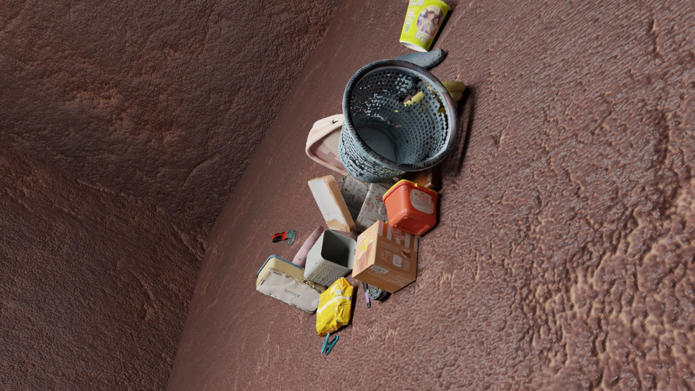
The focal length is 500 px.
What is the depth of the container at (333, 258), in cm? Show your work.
Opposite edges: (341, 234), (320, 284)
Real size: about 13.2 cm
Apparent size = sqrt((341 - 320)^2 + (284 - 234)^2) = 54 px
Depth = focal length * real size / apparent size = 500 * 13.2 / 54 = 122.2 cm
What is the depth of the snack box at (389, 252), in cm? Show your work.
Opposite edges: (386, 223), (386, 291)
Real size: about 12.9 cm
Apparent size = 291 - 223 = 68 px
Depth = focal length * real size / apparent size = 500 * 12.9 / 68 = 94.9 cm
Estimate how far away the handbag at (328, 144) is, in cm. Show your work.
Opposite edges: (341, 113), (341, 174)
Real size: about 15.0 cm
Apparent size = 174 - 113 = 61 px
Depth = focal length * real size / apparent size = 500 * 15.0 / 61 = 123.0 cm
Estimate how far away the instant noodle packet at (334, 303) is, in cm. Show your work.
Opposite edges: (338, 279), (332, 332)
Real size: about 12.0 cm
Apparent size = sqrt((338 - 332)^2 + (332 - 279)^2) = 53 px
Depth = focal length * real size / apparent size = 500 * 12.0 / 53 = 113.2 cm
